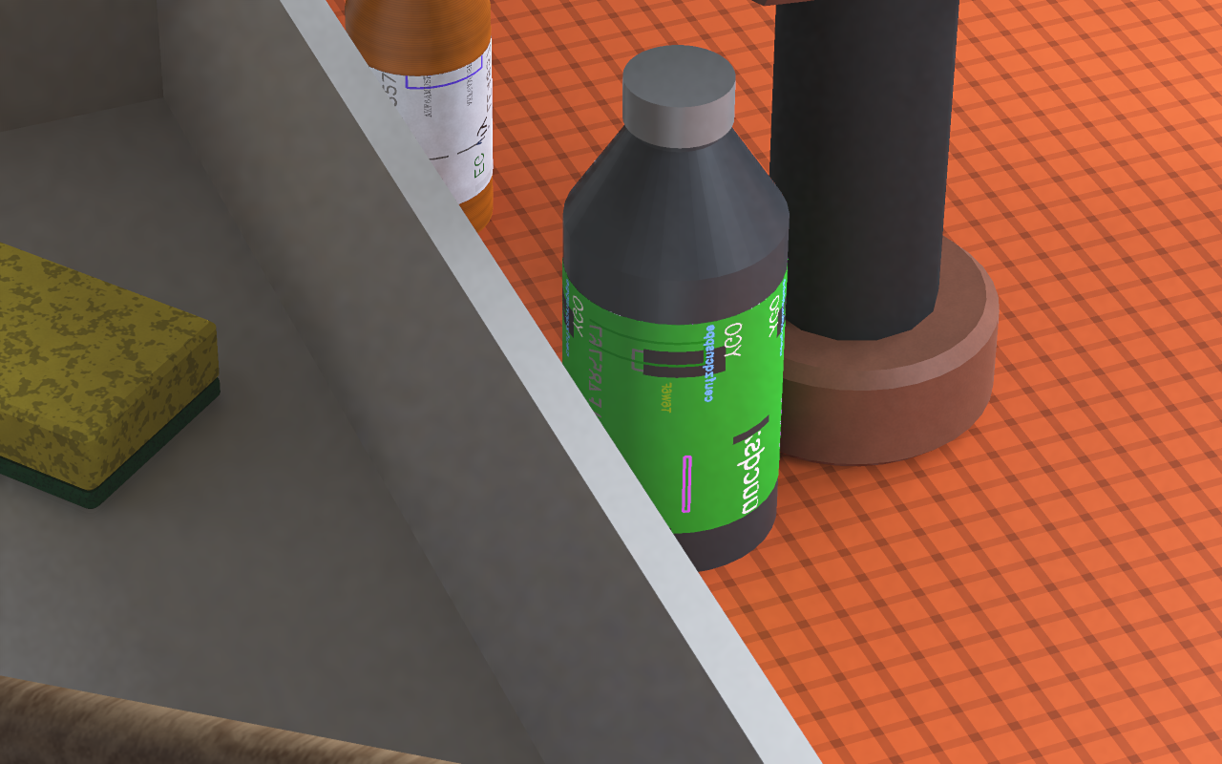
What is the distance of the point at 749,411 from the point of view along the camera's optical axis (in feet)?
3.661

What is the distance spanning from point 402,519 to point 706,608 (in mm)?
224

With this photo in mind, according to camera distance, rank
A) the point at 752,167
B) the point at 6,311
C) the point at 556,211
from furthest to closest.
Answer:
the point at 556,211 > the point at 6,311 > the point at 752,167

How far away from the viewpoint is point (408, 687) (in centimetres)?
109.9

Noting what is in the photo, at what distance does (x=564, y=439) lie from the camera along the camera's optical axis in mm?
997

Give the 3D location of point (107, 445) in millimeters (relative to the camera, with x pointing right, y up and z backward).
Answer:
(-143, -18, -1150)

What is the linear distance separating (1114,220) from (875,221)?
0.521 ft

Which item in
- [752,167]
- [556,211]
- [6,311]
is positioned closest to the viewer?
[752,167]

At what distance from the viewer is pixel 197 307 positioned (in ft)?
4.047

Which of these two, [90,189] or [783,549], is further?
[90,189]

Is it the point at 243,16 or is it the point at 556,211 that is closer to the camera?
the point at 243,16

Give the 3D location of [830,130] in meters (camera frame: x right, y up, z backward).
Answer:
(0.061, 0.070, -1.128)

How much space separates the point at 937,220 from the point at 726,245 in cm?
10.2

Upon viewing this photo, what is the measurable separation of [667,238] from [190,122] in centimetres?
26.8

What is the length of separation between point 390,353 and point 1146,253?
0.879 ft

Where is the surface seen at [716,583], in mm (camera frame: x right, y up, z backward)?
(30, -57, -1138)

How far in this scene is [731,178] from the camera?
108.2 cm

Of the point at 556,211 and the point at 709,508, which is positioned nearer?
the point at 709,508

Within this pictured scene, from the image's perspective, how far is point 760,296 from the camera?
109.4 centimetres

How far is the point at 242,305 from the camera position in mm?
1235

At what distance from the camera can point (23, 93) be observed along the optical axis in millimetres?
1302

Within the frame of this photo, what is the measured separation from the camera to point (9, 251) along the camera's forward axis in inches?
47.64

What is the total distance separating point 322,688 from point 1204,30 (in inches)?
17.16
